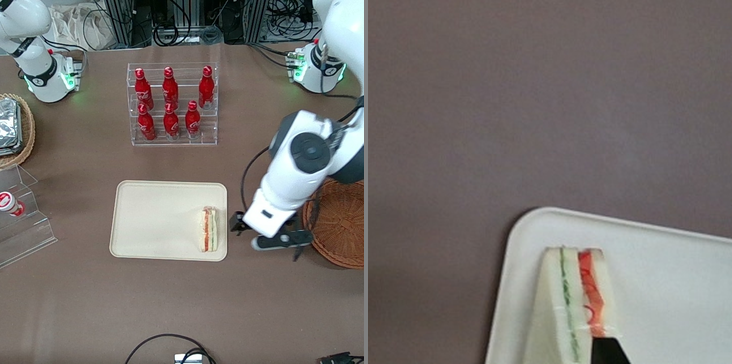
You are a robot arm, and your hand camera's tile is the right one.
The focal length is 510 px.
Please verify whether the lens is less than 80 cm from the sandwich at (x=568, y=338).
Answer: Yep.
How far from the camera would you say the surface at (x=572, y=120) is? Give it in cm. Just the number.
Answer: 42.2
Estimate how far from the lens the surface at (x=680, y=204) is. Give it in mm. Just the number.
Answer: 448
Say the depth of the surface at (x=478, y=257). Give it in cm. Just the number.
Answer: 40.6
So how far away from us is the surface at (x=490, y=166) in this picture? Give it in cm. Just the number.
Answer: 40.6
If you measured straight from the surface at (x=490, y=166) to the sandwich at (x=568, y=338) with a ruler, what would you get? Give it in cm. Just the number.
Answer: 14.5
